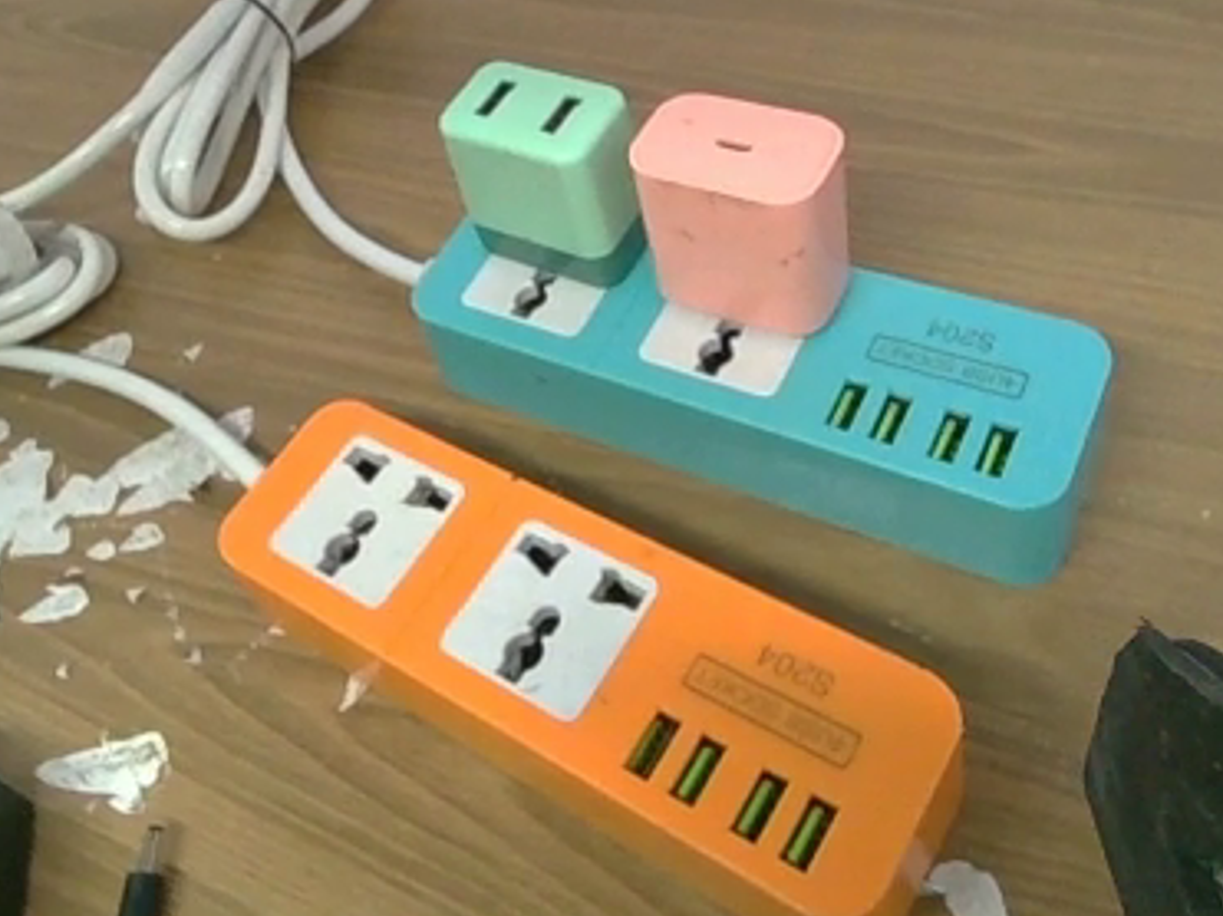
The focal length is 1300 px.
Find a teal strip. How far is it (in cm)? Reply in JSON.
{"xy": [894, 423], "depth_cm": 26.9}
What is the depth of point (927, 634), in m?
0.267
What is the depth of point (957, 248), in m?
0.330
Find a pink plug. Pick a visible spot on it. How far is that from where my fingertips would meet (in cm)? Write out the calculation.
Where the fingertips would meet: pixel (509, 722), depth ≈ 9.6 cm
Pink plug: pixel (736, 212), depth ≈ 26.2 cm
Forward = object depth - fingertip depth = 26.2 - 9.6 = 16.6 cm
Right of the fingertips ≈ 4.7 cm
Down from the fingertips ≈ -4.6 cm
Total distance = sqrt(forward^2 + right^2 + down^2) = sqrt(16.6^2 + 4.7^2 + (-4.6)^2) = 17.9 cm
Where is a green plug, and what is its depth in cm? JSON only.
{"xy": [538, 153], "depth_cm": 28.4}
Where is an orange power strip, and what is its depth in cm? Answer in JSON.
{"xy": [598, 637], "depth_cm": 25.2}
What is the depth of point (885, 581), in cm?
27.7
